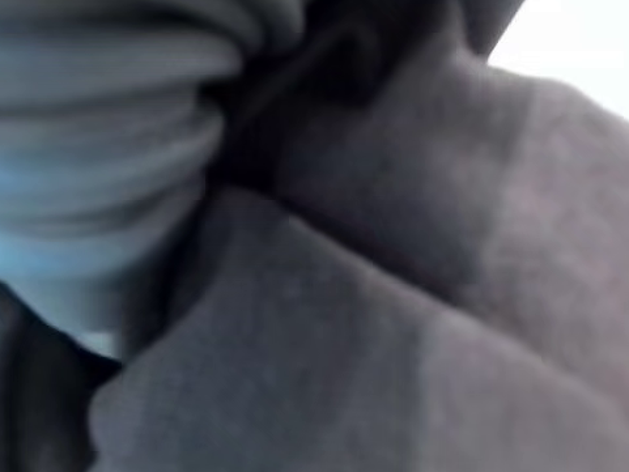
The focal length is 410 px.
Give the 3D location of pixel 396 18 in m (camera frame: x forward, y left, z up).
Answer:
(0.071, -0.013, 0.034)

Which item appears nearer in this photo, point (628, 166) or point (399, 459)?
point (399, 459)

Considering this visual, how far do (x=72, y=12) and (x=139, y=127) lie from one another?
0.044 feet

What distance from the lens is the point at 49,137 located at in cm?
4.8

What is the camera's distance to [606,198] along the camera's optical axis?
0.07m

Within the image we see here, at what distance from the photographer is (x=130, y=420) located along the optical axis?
55mm

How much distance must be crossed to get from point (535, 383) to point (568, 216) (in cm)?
2.7

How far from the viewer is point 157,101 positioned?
53 mm

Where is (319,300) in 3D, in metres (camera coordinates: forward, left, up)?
(0.058, -0.001, -0.009)

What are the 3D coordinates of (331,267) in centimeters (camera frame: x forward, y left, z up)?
(6.0, -0.2, -0.5)

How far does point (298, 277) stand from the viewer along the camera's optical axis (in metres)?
0.06

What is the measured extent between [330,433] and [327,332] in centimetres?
1.3

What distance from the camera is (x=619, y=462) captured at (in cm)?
5.0

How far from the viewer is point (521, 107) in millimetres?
72

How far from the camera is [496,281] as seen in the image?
60mm

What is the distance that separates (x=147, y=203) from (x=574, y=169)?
66 mm

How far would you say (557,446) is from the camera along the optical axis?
50mm

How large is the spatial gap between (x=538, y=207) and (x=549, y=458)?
0.04 meters

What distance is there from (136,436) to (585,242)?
71mm

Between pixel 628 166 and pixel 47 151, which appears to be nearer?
pixel 47 151
